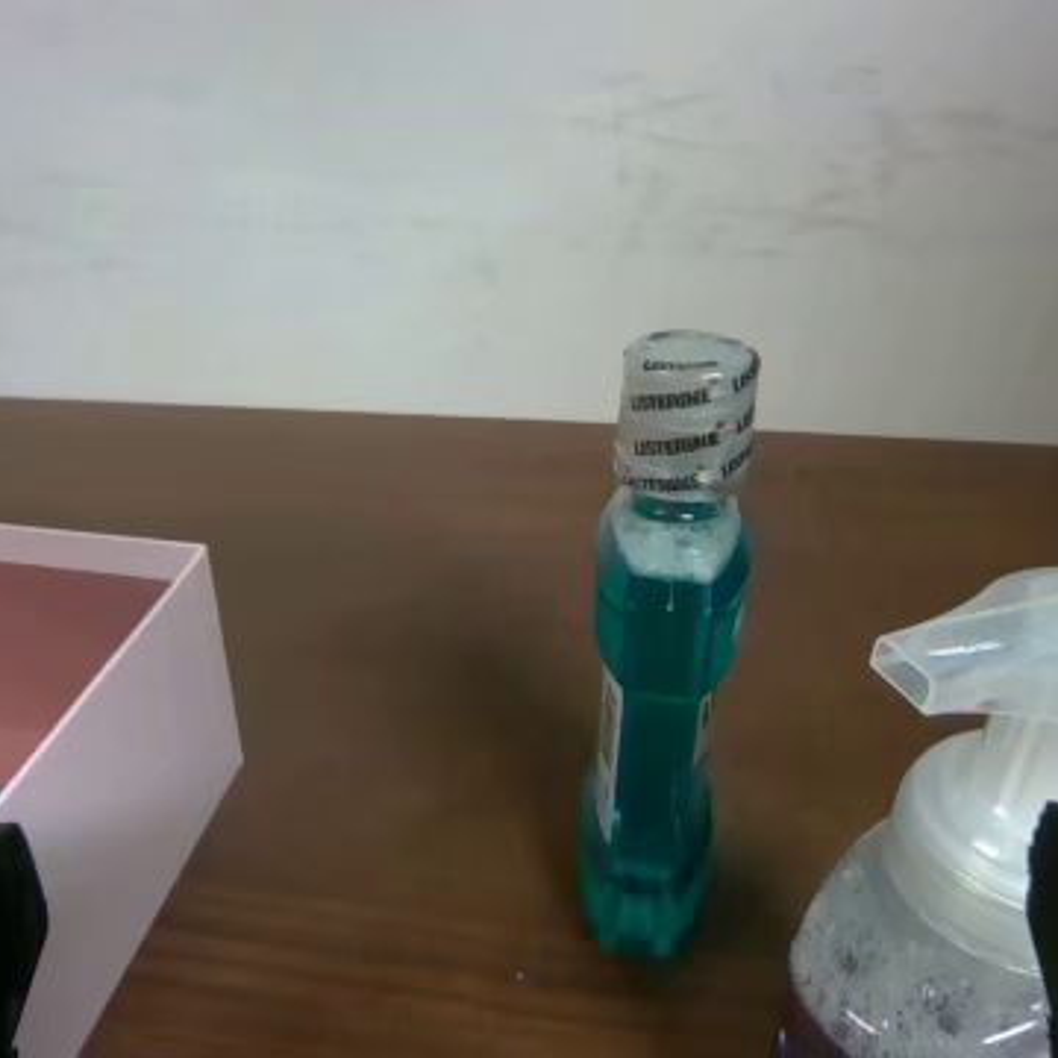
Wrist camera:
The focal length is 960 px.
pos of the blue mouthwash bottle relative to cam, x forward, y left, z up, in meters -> 0.217, -0.040, -0.001
